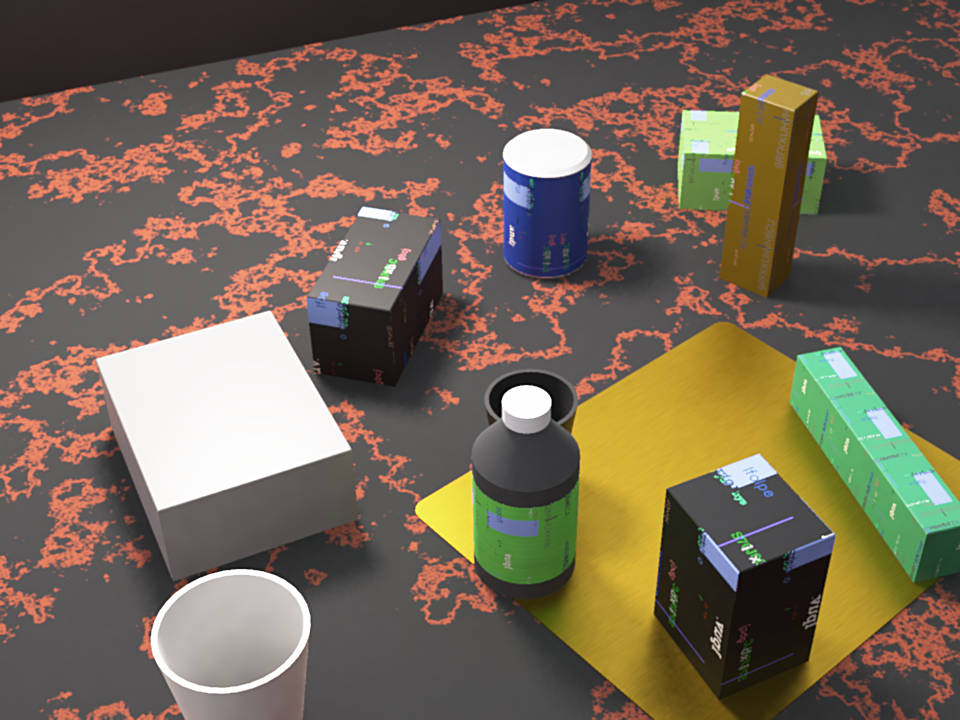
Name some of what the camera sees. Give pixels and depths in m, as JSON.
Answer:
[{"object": "bottle", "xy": [525, 499], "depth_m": 0.882}, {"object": "cup", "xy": [235, 647], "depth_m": 0.862}]

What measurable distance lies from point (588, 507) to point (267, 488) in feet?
0.752

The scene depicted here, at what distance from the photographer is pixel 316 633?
92.2 centimetres

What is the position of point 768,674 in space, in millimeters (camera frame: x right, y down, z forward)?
(181, 197, 884)

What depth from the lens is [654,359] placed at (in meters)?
1.137

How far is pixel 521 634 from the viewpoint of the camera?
92.0 cm

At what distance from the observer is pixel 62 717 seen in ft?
2.865

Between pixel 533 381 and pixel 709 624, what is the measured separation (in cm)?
23.4

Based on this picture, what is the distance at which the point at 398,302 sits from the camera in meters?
1.083

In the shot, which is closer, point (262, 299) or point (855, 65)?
point (262, 299)

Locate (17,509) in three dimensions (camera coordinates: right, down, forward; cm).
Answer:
(-33.3, 10.7, 101.3)

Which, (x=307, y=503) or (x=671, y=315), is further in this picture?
(x=671, y=315)

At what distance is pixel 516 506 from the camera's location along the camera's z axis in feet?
2.910

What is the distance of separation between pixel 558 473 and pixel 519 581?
9.2 cm

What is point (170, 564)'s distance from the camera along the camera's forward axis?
37.30 inches

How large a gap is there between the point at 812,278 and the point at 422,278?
1.130ft

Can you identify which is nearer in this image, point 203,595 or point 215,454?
point 203,595

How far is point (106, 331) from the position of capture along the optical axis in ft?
3.850
